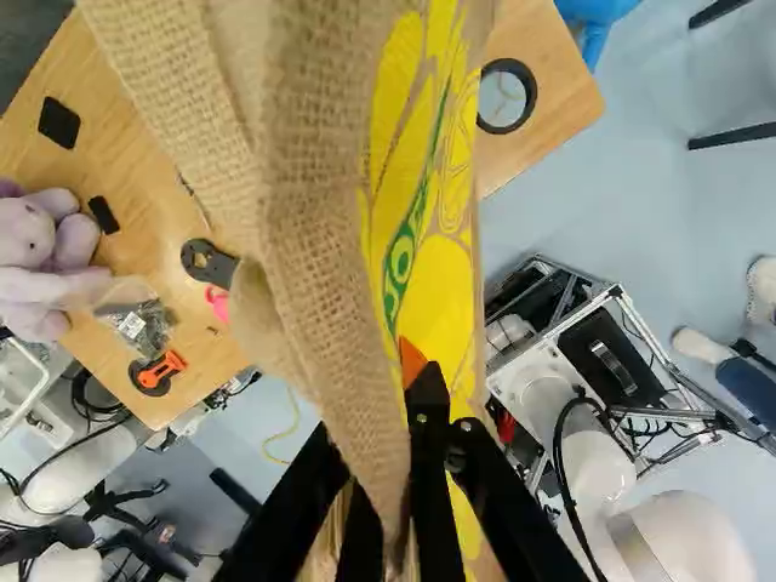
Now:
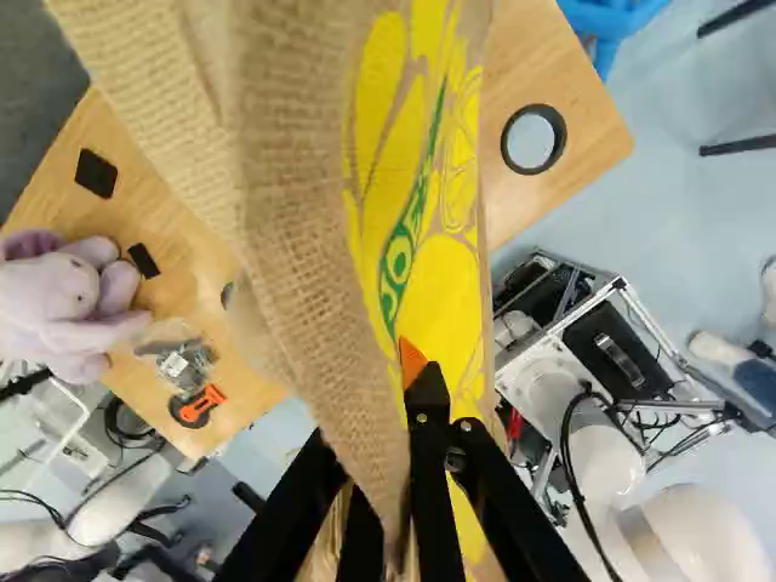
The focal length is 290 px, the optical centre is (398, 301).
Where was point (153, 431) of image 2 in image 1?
[119, 402]
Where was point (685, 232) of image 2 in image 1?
[671, 225]
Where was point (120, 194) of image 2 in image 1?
[82, 144]
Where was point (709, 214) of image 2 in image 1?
[696, 208]
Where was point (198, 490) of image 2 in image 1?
[172, 473]
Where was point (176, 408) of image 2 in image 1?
[136, 373]
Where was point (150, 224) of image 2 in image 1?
[111, 177]
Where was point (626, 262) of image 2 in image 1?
[611, 254]
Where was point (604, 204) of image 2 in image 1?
[591, 194]
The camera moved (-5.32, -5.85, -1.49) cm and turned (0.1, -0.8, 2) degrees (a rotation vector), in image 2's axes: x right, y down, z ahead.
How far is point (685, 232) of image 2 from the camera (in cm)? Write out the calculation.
Same point in image 1: (671, 225)
Lens distortion: small
With the camera's turn undone = (671, 225) rotated by (-0.1, 0.8, -2) degrees = (676, 215)
Disparity in y = 215 - 232 = -17 px
Pixels from centre = 215 - 301 = -86 px
Depth = (focal length × move down - pixels from centre × move ahead) / disparity = (290 × (-5.85) - (-86) × (-1.49)) / (-17) = (-1696.5 - 128.14) / (-17) = -1824.64 / (-17) = 107.3 cm
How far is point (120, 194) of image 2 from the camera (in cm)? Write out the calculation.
Same point in image 1: (82, 144)
Lens distortion: too large to triangulate
Depth ≈ 48.0 cm
